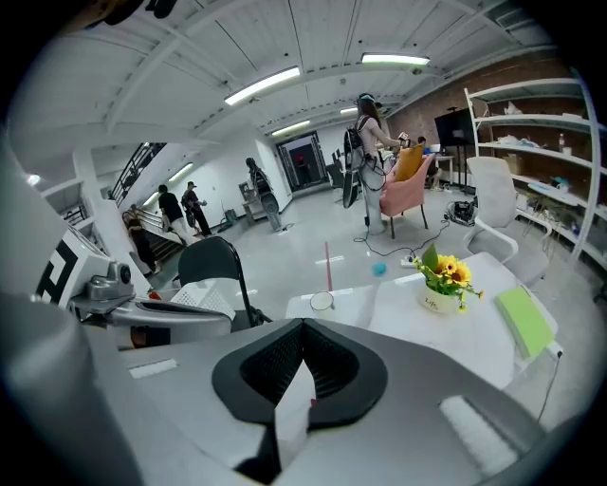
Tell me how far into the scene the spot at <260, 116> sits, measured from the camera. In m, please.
3.00 metres
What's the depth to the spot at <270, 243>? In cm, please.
252 centimetres
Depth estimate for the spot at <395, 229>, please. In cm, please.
165 centimetres
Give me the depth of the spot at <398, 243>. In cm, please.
139 centimetres
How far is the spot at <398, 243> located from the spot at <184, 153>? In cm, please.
536 centimetres
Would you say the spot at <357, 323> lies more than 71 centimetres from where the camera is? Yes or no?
no
